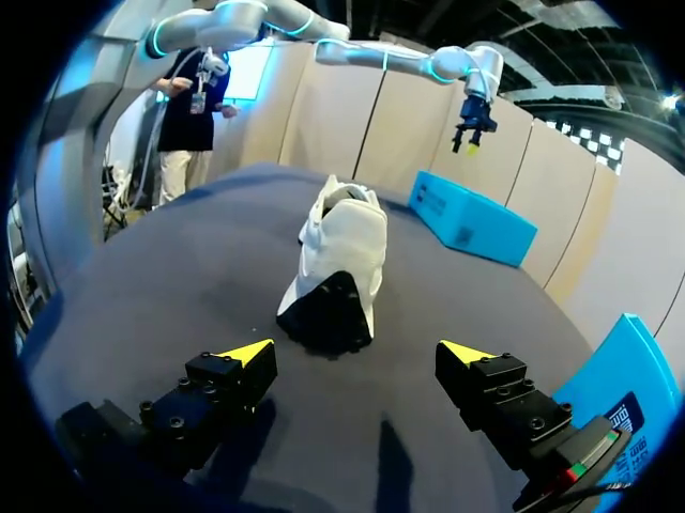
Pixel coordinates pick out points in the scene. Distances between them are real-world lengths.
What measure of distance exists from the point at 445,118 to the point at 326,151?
1.09 metres

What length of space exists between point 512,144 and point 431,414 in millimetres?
2240

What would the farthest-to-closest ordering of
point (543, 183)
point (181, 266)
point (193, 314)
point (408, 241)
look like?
point (543, 183) → point (408, 241) → point (181, 266) → point (193, 314)

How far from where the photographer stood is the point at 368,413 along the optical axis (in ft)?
0.47

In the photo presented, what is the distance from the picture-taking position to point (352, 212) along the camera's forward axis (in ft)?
0.49

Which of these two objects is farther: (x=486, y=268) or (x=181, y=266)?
(x=486, y=268)

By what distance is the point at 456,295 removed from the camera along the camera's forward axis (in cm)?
33.0

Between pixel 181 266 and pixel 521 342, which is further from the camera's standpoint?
pixel 521 342

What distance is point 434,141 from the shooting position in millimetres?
1686

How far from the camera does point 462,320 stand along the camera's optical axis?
27.6 centimetres

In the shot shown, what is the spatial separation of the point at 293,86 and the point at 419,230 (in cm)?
189.2

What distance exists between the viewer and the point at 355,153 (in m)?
1.59

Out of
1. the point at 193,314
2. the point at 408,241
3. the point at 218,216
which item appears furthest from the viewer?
the point at 408,241

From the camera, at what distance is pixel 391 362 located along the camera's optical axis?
19.1 centimetres

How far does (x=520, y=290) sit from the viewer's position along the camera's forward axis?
1.405ft

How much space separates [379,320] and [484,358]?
16.5 cm

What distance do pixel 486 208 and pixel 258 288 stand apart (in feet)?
1.65

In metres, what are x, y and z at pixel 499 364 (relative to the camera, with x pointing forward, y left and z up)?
(0.070, -0.056, -0.040)

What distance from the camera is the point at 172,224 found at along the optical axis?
276mm

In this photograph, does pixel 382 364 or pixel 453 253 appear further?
pixel 453 253

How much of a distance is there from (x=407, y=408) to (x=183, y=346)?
0.623 ft

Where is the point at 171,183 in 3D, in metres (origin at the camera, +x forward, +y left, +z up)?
(0.818, 0.965, 0.414)

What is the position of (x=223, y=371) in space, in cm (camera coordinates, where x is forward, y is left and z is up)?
(6.5, 4.9, -4.0)
